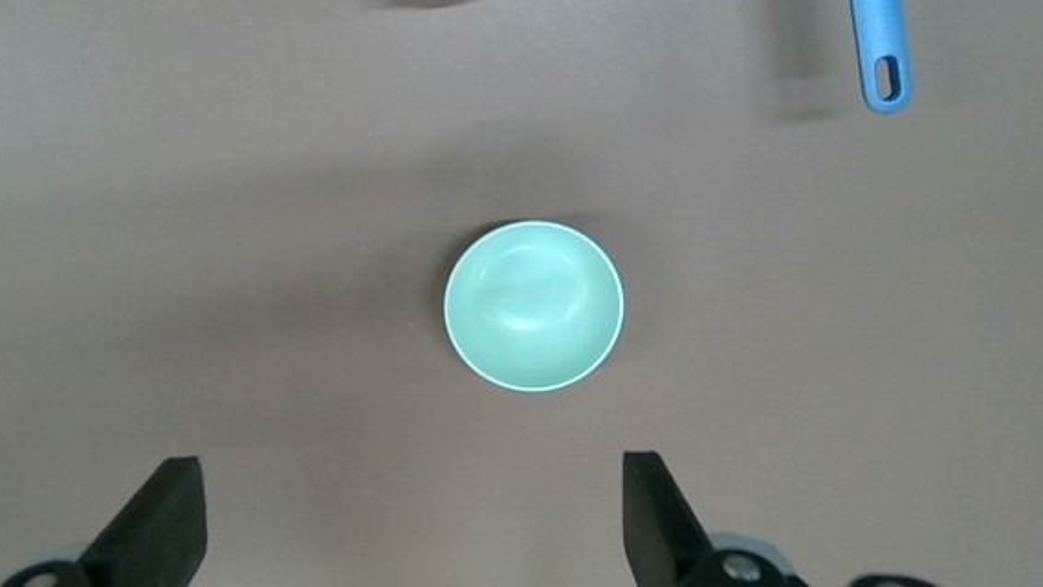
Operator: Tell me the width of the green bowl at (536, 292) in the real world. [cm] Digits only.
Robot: 13.7
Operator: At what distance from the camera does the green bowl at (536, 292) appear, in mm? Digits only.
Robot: 584
